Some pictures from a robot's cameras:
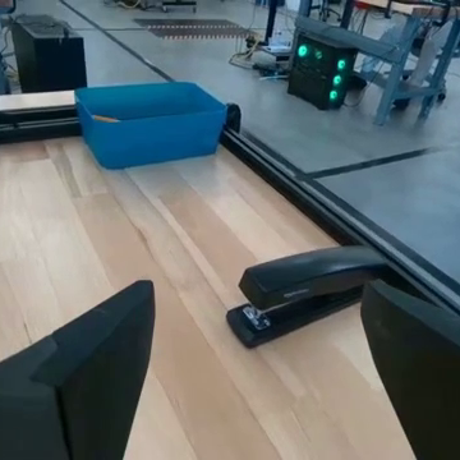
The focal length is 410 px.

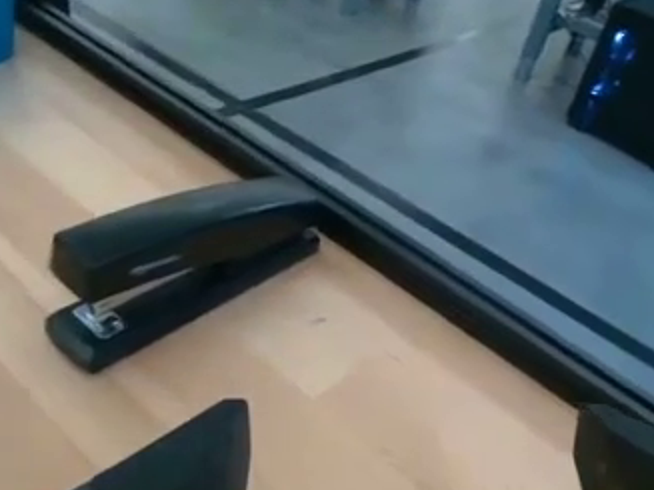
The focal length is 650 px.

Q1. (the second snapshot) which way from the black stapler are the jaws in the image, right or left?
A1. Right

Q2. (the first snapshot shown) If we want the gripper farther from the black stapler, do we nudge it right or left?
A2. Left

